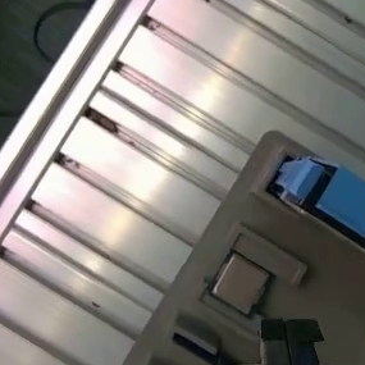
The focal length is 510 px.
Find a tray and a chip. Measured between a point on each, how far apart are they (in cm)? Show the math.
Tray: pixel (359, 282), depth ≈ 36.7 cm
Chip: pixel (241, 279), depth ≈ 35.6 cm
Offset in the image plane ≈ 8.5 cm
Depth offset = 36.7 − 35.6 = 1.1 cm
Total distance = √(offset in the image plane² + depth offset²) = √(8.5² + 1.1²) = 8.6 cm
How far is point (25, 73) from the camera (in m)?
1.213
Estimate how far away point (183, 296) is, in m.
0.361
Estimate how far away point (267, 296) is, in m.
0.363
